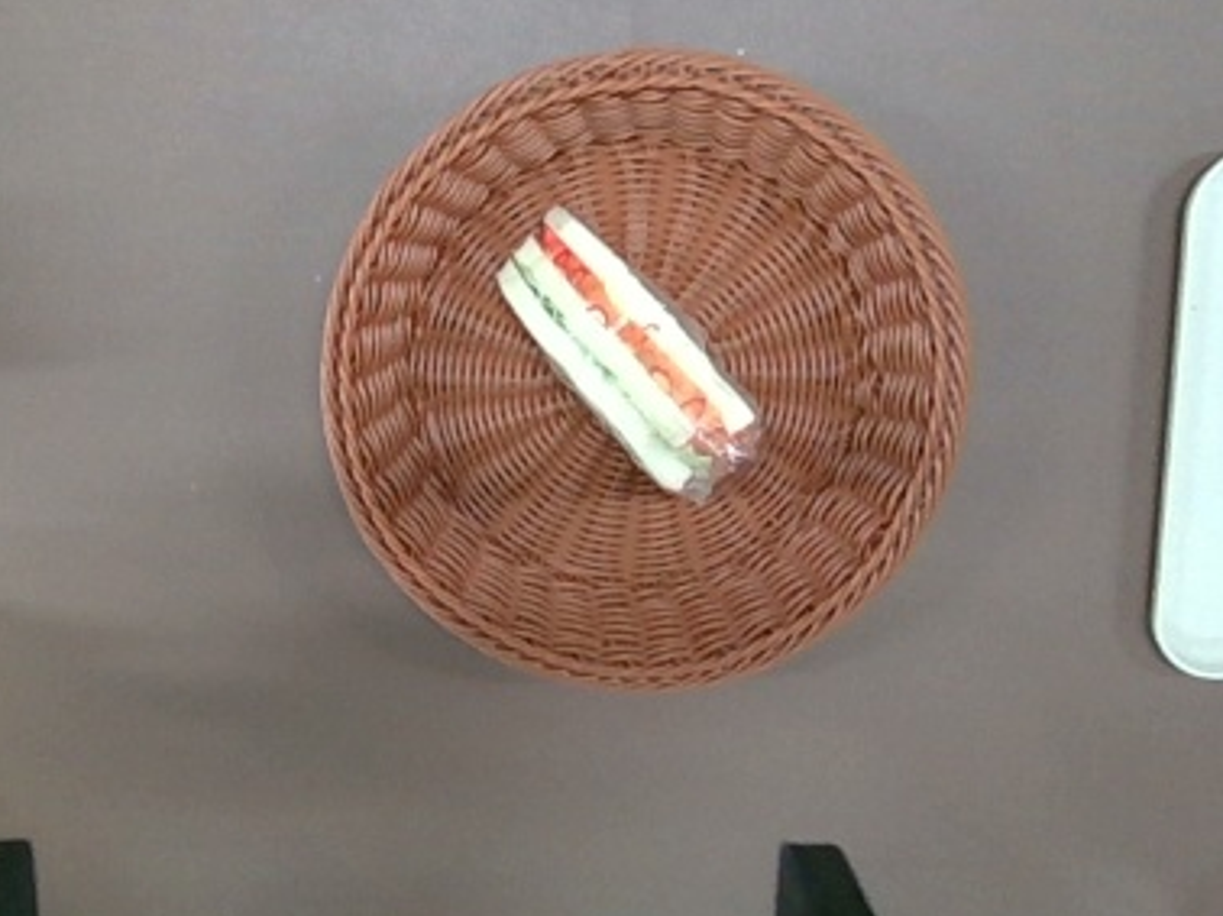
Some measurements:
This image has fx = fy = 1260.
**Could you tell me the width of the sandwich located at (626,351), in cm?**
5 cm

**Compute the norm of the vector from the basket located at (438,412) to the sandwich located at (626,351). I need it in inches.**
5 in

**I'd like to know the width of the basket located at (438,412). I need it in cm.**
29 cm

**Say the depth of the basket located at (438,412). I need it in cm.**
62 cm

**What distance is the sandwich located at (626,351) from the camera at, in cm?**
52 cm

